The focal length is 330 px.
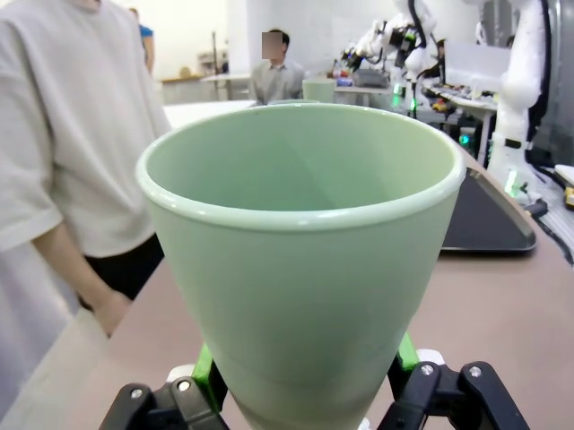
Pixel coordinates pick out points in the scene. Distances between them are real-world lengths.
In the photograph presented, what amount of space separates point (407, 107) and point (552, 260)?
2.01 meters

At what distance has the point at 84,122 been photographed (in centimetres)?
43.9

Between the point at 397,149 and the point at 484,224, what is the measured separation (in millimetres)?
466

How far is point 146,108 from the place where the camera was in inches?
24.27

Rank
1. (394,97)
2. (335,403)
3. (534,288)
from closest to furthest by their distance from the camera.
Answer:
(335,403)
(534,288)
(394,97)

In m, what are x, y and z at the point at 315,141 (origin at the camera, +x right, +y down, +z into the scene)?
(0.010, -0.028, 0.115)

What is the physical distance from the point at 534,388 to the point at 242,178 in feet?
1.04

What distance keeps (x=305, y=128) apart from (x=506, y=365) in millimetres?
297

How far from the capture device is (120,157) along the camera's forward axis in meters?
0.52

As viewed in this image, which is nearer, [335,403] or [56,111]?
[335,403]

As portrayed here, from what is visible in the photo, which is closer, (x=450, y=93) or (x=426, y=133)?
(x=426, y=133)

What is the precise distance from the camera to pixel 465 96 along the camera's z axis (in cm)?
208.4

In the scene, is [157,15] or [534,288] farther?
[157,15]

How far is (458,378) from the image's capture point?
0.09 m

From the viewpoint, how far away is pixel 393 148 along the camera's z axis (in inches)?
3.93

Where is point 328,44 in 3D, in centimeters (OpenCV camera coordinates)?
(62.1, -262.5, 438.5)

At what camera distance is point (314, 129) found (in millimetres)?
113

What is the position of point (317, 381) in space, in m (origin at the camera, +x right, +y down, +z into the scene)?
(0.008, 0.043, 0.079)

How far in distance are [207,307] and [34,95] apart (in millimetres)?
495

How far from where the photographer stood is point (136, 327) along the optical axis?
305 mm

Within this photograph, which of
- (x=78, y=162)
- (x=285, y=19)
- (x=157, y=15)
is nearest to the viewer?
(x=78, y=162)

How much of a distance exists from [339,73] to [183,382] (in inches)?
95.37

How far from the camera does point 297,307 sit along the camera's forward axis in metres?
0.06
